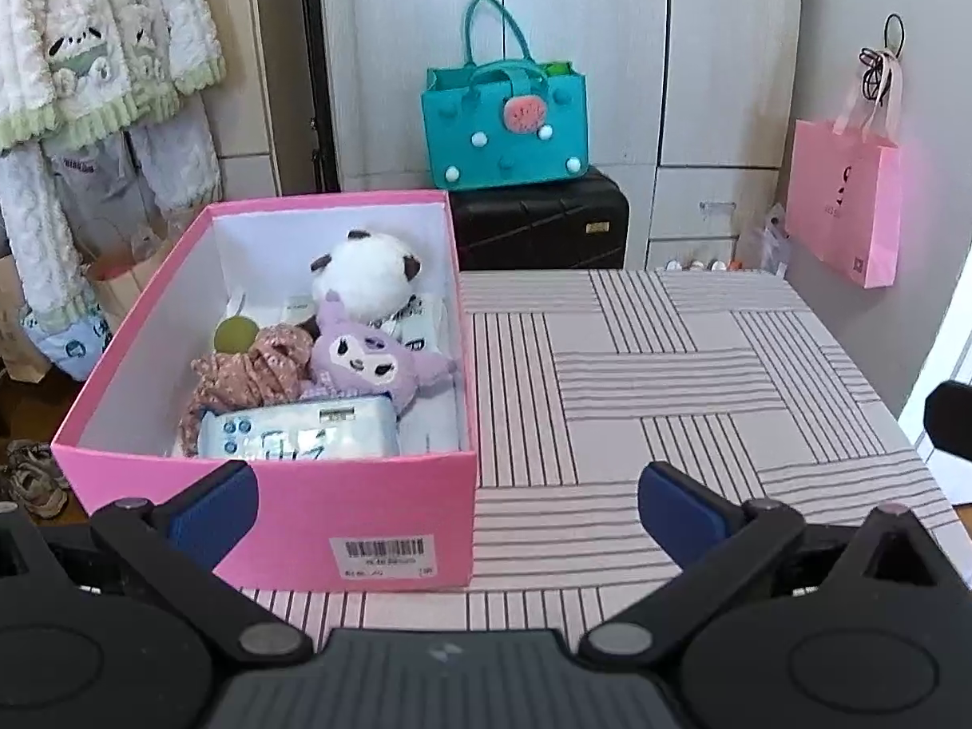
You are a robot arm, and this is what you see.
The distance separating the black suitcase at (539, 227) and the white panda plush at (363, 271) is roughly 703 millimeters.
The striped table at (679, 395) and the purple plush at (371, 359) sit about 232 millimeters from each other.
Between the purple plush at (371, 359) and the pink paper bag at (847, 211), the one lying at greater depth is the pink paper bag.
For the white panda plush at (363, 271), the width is 77 millimeters.
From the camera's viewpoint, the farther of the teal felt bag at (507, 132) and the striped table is the teal felt bag.
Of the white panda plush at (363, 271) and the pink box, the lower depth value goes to the pink box.
